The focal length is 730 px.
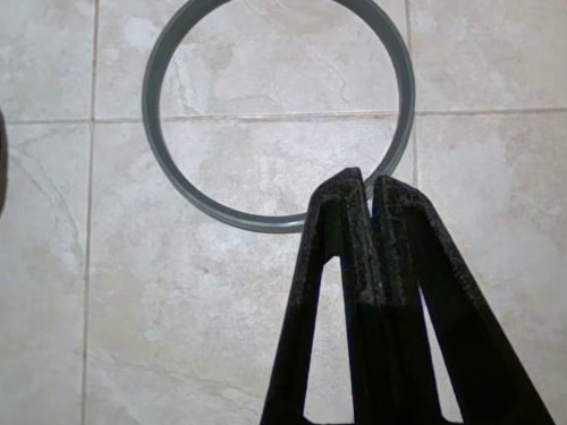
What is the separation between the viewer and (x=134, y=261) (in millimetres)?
680

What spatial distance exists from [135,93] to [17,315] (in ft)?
0.772

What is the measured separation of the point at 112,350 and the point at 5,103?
0.261m

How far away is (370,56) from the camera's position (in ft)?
2.296

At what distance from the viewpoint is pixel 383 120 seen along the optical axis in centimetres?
68.9

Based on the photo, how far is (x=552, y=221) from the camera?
663mm

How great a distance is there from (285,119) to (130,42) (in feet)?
0.556

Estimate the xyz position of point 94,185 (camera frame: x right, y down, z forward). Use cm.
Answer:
(-17.8, -2.6, 69.3)

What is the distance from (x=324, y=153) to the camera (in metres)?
0.687

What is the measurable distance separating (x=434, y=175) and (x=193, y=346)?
0.897 ft

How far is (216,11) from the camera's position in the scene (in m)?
0.716

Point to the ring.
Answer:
(278, 99)

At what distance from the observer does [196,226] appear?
2.237ft

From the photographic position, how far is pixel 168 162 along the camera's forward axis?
0.693 meters

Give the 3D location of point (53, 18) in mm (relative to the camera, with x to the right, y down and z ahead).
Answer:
(-225, -190, 722)
